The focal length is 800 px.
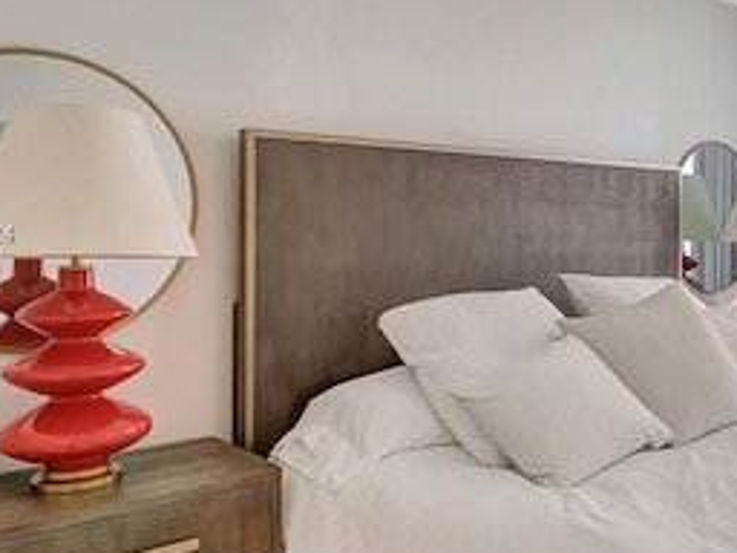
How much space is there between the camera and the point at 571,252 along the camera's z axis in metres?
2.98

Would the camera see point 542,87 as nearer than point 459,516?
No

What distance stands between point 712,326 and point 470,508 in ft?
3.74

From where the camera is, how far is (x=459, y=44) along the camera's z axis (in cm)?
277

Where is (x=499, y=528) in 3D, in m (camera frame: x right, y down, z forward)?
(0.27, 0.49, 1.56)

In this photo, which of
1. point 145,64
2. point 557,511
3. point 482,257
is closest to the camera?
point 557,511

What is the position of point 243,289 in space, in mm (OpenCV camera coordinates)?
(-315, 31, 2376)

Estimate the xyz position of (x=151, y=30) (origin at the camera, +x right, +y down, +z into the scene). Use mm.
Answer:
(-542, -659, 2294)

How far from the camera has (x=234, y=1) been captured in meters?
2.39

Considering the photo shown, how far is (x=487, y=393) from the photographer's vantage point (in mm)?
2009

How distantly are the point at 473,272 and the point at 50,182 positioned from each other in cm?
139

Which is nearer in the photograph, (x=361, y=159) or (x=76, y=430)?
(x=76, y=430)

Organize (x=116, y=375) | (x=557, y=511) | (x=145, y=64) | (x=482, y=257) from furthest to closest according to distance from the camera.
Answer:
(x=482, y=257)
(x=145, y=64)
(x=116, y=375)
(x=557, y=511)

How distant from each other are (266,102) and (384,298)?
684 millimetres

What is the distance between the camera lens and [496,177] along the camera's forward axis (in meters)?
2.79

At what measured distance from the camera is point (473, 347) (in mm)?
2238

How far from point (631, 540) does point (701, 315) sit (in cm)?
113

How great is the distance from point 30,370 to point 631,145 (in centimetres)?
238

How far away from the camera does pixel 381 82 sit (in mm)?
2638

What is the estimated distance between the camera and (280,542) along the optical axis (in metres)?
2.03

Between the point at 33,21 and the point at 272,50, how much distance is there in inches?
23.4

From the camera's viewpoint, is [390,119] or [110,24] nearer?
[110,24]

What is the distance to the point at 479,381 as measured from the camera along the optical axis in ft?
6.75
